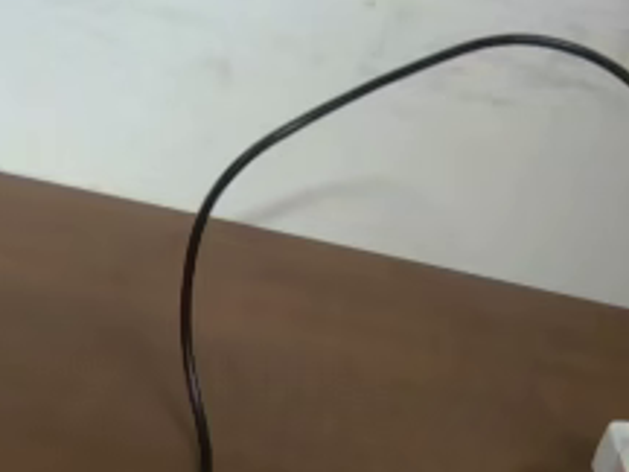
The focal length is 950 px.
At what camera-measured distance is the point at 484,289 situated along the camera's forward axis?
2.074ft

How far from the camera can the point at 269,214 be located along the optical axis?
640mm

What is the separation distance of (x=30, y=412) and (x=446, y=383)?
0.221 meters

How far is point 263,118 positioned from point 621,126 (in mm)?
220

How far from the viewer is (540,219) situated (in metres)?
0.635

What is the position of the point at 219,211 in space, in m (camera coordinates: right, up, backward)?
(-0.065, 0.016, -0.641)

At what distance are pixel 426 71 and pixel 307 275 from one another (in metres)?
0.144

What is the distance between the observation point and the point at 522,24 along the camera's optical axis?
1.930ft

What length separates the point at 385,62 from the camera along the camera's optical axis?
599mm

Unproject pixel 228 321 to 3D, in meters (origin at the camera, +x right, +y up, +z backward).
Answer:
(-0.048, -0.047, -0.514)

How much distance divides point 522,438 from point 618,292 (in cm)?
21.2

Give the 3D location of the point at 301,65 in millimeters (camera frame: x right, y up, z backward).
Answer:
(-10, 105, -602)

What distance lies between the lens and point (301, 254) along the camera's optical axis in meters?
0.618

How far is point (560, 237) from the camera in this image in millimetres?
639

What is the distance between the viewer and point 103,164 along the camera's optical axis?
63.1 cm

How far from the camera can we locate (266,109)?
2.011 feet

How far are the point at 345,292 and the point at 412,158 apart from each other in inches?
4.04

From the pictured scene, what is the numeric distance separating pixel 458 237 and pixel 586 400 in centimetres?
15.6
